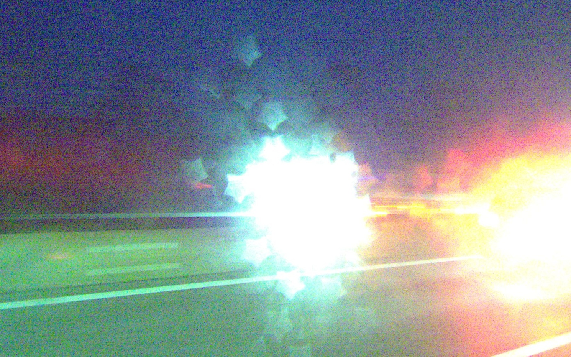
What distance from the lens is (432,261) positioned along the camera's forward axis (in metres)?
5.52

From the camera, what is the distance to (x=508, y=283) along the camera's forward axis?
487 centimetres

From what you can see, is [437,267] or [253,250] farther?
[253,250]

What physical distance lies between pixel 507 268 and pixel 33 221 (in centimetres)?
905

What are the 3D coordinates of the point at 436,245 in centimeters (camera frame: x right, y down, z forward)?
(229, 97, 552)

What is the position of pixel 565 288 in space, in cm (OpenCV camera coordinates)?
(439, 165, 550)

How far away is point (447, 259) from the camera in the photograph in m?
5.29

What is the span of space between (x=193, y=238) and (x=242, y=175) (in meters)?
49.8

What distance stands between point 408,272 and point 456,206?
5.86 ft

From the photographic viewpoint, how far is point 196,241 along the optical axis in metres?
6.99

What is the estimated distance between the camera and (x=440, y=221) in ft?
18.1

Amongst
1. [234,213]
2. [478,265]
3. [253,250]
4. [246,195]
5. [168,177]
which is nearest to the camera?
[478,265]

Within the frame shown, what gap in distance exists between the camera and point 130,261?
6504 mm

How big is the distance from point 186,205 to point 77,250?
35347mm

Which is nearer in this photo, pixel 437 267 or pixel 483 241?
pixel 483 241

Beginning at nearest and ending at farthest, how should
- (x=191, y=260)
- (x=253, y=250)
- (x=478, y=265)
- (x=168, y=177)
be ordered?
(x=478, y=265)
(x=191, y=260)
(x=253, y=250)
(x=168, y=177)

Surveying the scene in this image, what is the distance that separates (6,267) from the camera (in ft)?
19.2

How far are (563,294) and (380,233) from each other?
157 inches

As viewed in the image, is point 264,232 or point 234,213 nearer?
point 264,232

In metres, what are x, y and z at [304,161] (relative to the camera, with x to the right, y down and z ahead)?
(1.25, -1.04, 23.49)

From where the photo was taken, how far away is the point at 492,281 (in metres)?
5.21

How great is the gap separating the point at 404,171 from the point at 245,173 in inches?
1322

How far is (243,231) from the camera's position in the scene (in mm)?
7362
